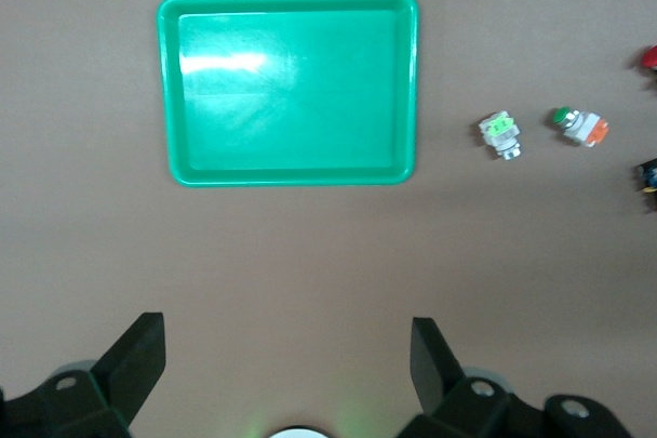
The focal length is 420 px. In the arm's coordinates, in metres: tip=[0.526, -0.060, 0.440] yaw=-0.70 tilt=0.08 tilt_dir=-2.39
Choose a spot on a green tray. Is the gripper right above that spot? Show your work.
Green tray: at (290, 176)
Going straight down, the gripper lands at: (310, 177)
Error right in the image ≈ -0.028 m
Error up in the image ≈ 0.000 m
Image right, in the arm's axes = (cos(yaw), sin(yaw)) = (cos(-0.70), sin(-0.70)) = (0.765, -0.644)
Image up, in the arm's axes = (-sin(yaw), cos(yaw)) = (0.644, 0.765)
Move = error right × image right + error up × image up = -0.028 × (0.765, -0.644) + 0.000 × (0.644, 0.765) = (-0.021, 0.018) m
New position = tip + move = (0.526, -0.060) + (-0.021, 0.018) = (0.505, -0.042) m
Length of the move = √((-0.021)² + 0.018²) = 0.028 m
Lined up (within 0.02 m)? 0.028 ≥ 0.02, so no
